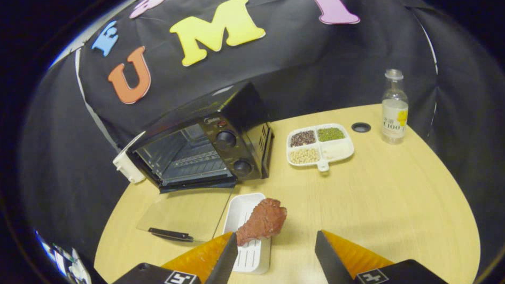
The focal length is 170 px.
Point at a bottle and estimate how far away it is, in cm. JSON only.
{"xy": [394, 104], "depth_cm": 28.3}
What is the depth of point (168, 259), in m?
0.27
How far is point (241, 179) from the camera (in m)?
0.37
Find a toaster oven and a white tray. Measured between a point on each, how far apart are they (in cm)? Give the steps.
Toaster oven: pixel (201, 149), depth ≈ 51.4 cm
White tray: pixel (344, 142), depth ≈ 38.9 cm
Difference in the image plane ≈ 40.4 cm
Depth difference = 51.4 − 38.9 = 12.5 cm
Distance = √(difference in the image plane² + depth difference²) = √(40.4² + 12.5²) = 42.3 cm
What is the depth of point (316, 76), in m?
0.55
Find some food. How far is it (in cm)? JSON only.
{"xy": [263, 224], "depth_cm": 20.4}
